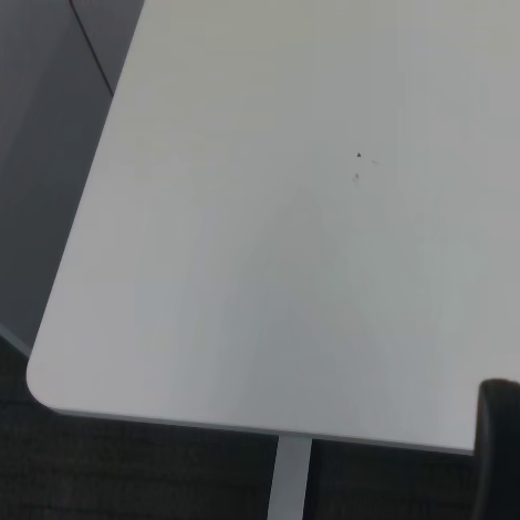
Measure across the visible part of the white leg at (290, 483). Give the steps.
True span ≈ 5.7 cm
Opposite edges: (272, 481), (305, 485)
Span in the image = sqrt((305 - 272)^2 + (485 - 481)^2) = 33 px
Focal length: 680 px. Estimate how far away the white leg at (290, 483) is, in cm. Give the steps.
Depth = focal length * true span / span in the image = 680 * 5.7 / 33 = 117.5 cm
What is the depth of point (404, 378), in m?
0.484
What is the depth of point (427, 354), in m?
0.492
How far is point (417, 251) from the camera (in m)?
0.527
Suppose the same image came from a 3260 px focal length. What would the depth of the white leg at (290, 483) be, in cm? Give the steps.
Depth = focal length * true span / span in the image = 3260 * 5.7 / 33 = 563.1 cm
